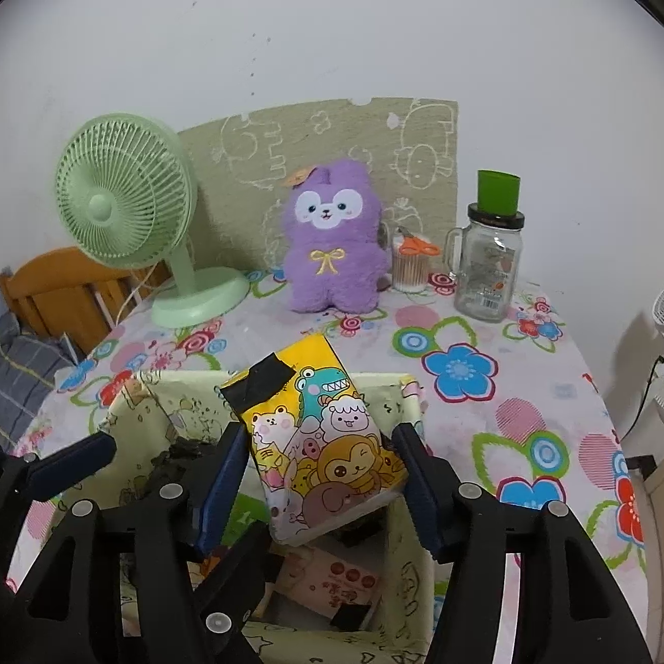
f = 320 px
Question: How wide is the yellow cartoon tissue pack, for grasping purposes?
(A) 4 cm
(B) 7 cm
Answer: (A)

Question: Which is farther away in this picture, the yellow cartoon tissue pack or the green lid?
(A) the yellow cartoon tissue pack
(B) the green lid
Answer: (B)

Question: Estimate how far the green lid located at <499, 190> lies from the yellow cartoon tissue pack located at <326, 469> in the physical scene.
(A) 260 cm
(B) 132 cm
(C) 67 cm
(D) 34 cm
Answer: (D)

